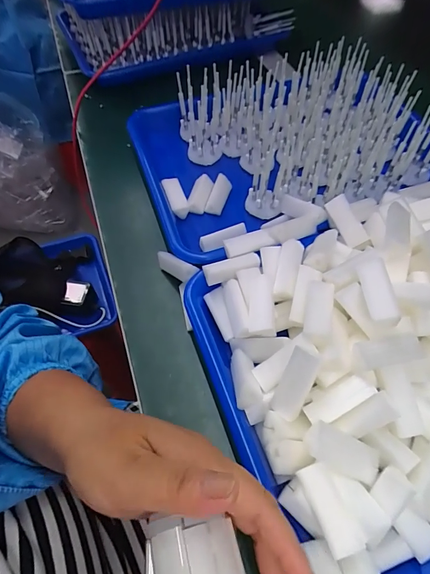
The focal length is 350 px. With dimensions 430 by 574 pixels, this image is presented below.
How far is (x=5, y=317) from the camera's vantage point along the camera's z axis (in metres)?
0.328

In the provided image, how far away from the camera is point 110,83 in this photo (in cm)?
48.9

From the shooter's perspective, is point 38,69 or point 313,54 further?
point 38,69

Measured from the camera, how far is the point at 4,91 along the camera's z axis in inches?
41.41

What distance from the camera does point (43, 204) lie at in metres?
1.209

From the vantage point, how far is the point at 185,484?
5.90 inches

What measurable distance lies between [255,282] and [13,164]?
109.8 cm

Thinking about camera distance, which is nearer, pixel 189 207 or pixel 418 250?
pixel 418 250

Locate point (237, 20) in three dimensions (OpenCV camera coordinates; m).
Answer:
(0.035, -0.423, 0.560)

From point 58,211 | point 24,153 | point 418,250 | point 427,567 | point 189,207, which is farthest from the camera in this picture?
point 58,211

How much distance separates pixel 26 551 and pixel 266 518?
0.527ft

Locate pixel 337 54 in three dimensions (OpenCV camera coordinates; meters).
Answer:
(0.150, -0.284, 0.431)

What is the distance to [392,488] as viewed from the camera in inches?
7.90

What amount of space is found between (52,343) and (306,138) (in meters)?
0.328

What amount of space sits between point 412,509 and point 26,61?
1238mm

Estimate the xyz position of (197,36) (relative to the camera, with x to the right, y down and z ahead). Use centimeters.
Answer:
(-2.6, -38.1, 53.7)

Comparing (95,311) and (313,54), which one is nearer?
(313,54)

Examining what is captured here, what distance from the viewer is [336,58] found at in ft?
1.424

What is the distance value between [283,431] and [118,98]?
0.468m

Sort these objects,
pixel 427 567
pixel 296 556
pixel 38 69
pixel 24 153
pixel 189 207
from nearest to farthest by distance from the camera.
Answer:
pixel 296 556
pixel 427 567
pixel 189 207
pixel 38 69
pixel 24 153

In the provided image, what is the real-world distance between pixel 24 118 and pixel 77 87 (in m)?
0.713

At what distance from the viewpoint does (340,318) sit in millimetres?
258

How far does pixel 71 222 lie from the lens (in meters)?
1.243
